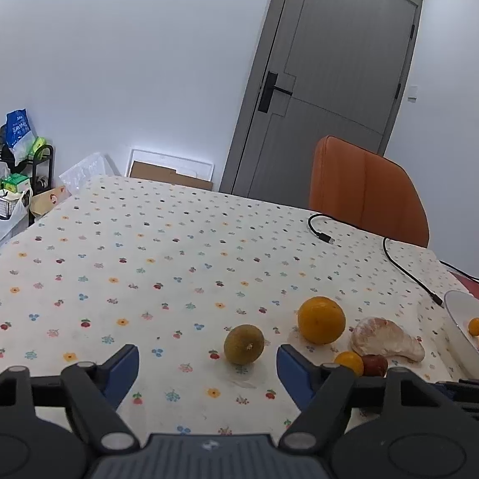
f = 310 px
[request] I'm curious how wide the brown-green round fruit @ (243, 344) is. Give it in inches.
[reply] Around 1.0 in.
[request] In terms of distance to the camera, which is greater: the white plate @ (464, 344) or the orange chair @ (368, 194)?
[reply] The orange chair.
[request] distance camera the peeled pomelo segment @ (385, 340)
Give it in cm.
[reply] Around 24.0 cm.
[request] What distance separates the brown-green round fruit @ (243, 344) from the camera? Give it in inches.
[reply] Around 7.6 in.
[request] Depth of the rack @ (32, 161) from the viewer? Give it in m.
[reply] Around 1.379 m.
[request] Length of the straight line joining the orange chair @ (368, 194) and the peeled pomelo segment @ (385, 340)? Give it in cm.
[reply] Around 59.5 cm.
